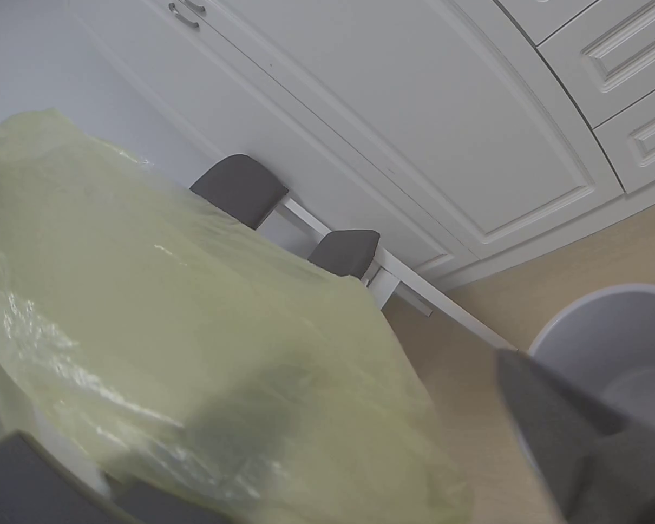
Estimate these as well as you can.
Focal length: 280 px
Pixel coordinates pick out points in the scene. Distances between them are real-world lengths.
- measured distance the spot at pixel (626, 263) to the spot at pixel (600, 388): 10.6 in
- measured distance the spot at pixel (420, 205) to the spot at pixel (632, 226): 19.7 in
- measured distance the spot at pixel (236, 133) to the spot at pixel (288, 190): 8.3 in
- which farther the spot at pixel (626, 263) or the spot at pixel (236, 133): The spot at pixel (236, 133)
- sensor-to-spot at pixel (600, 388) distance: 11.8 in
- camera-to-spot at pixel (288, 190) distance: 31.0 in
